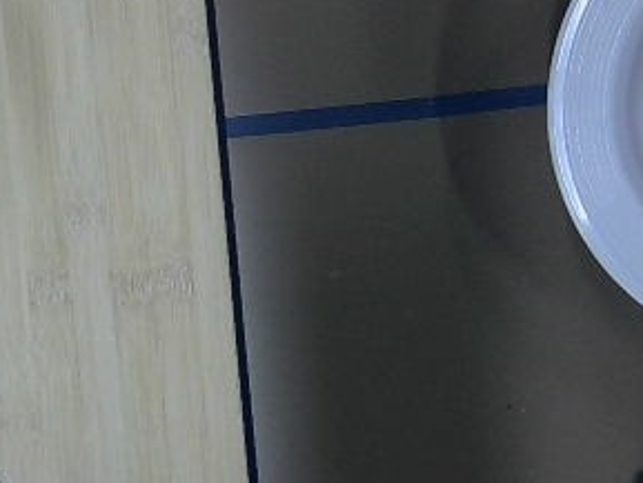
(1) Let me know the depth of pixel column 328, row 466.
Solution: Maybe 52.9 centimeters.
(2) How far does pixel column 461, row 47 lie from the point of view of this shot?
Solution: Pixel column 461, row 47 sits about 48.3 centimeters away.
(3) Is it more than 100 centimeters from the camera to pixel column 85, row 410? (yes/no)
Solution: no
